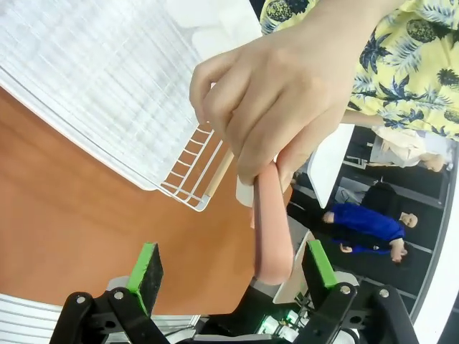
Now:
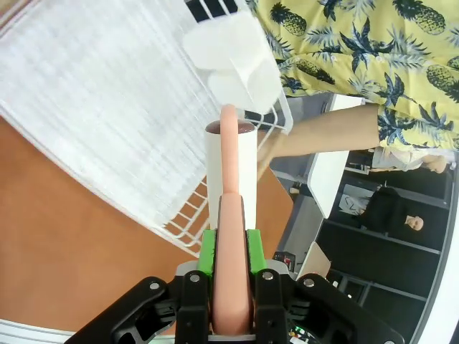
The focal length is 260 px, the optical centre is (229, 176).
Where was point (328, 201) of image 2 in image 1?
[326, 192]
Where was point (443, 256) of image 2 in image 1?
[435, 255]
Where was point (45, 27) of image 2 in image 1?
out of view
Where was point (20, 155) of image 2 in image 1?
[33, 123]
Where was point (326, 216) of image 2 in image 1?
[323, 207]
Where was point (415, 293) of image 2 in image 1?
[406, 291]
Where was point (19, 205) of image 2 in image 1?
[28, 174]
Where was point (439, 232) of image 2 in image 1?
[433, 231]
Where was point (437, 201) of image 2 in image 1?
[432, 200]
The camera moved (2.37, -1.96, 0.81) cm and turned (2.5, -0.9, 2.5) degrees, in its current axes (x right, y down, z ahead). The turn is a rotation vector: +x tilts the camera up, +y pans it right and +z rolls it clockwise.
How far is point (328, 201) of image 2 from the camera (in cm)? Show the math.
Match in image 1: (326, 192)
Lens distortion: too large to triangulate
Estimated depth ≈ 150.7 cm
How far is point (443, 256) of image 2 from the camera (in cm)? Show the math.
Match in image 1: (435, 255)
Lens distortion: too large to triangulate
Estimated depth ≈ 309.2 cm
